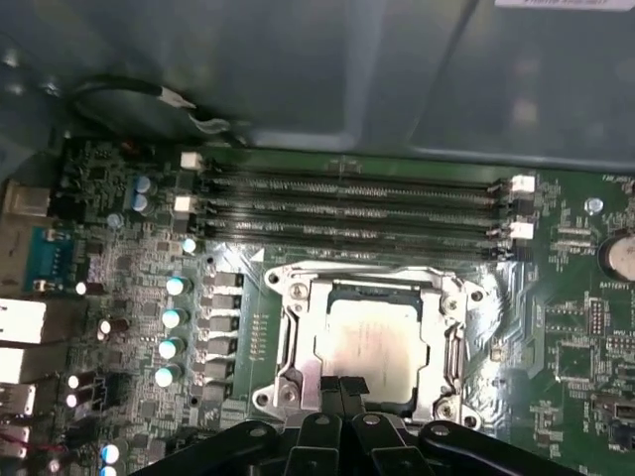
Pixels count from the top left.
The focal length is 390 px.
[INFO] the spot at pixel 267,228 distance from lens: 19.1 centimeters.
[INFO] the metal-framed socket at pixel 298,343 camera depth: 18.1 centimeters.
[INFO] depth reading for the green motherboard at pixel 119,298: 19.3 centimeters.
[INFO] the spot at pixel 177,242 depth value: 19.3 centimeters.
